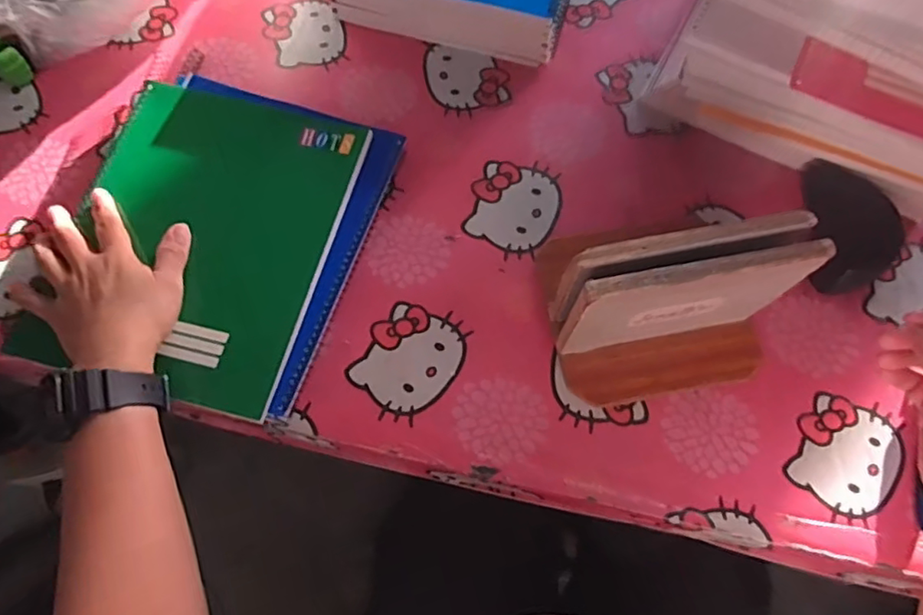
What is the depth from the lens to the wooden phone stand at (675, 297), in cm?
39.6
